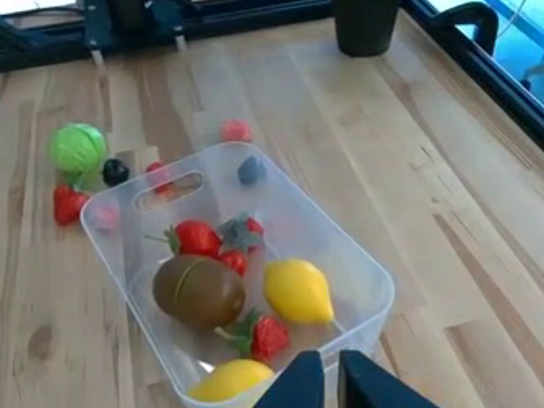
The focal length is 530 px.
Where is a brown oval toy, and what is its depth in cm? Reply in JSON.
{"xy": [197, 286], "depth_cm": 35.6}
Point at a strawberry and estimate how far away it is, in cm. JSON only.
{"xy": [70, 200], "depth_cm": 46.4}
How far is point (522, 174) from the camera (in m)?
0.49
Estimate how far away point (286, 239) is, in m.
0.42
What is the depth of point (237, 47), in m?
0.68
